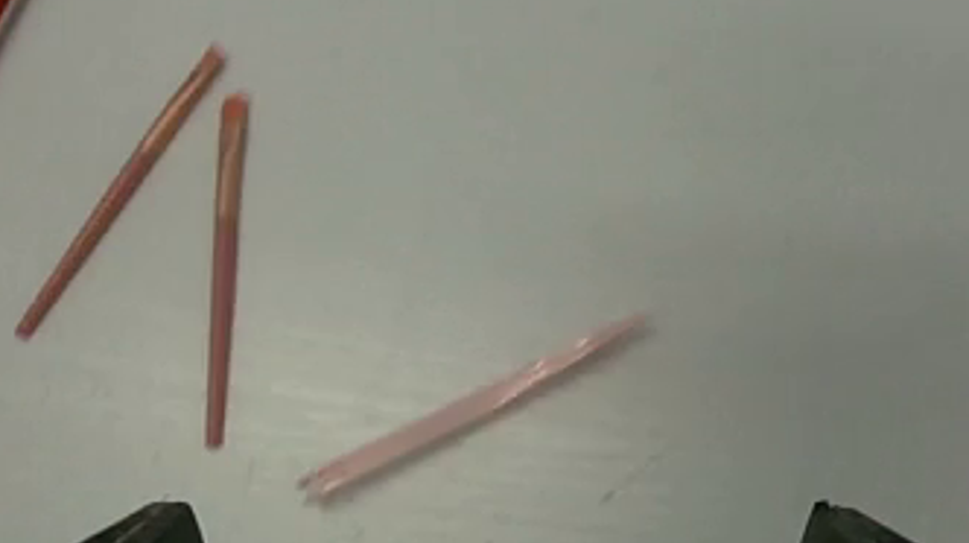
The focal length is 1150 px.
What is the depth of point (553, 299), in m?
0.33
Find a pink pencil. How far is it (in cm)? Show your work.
Pixel: (471, 407)
Edges: (305, 492), (646, 326)
Apparent span = sqrt((646 - 305)**2 + (492 - 326)**2) = 379 px
Actual span ~ 10.9 cm
Depth = focal length * actual span / apparent span = 1150 * 10.9 / 379 = 33.1 cm
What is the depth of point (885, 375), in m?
0.32
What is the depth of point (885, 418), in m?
0.32
